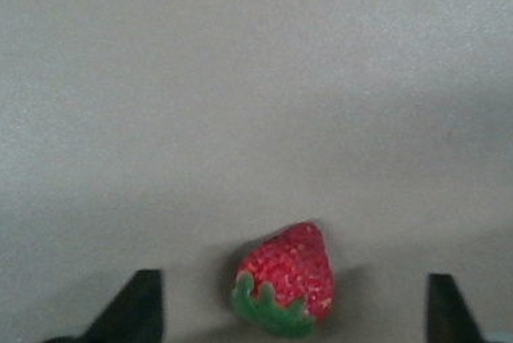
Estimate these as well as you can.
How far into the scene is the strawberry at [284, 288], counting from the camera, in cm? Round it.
16

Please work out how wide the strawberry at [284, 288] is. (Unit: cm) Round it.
3

